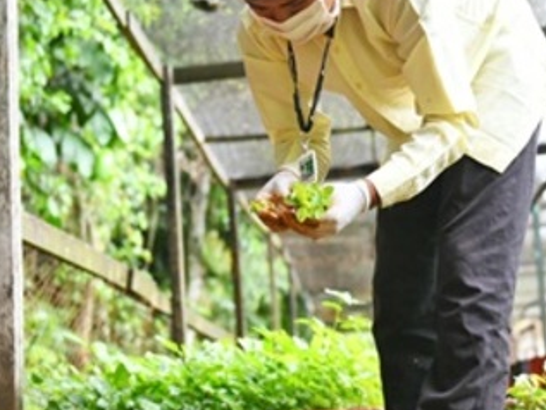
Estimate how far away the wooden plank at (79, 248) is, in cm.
416.8
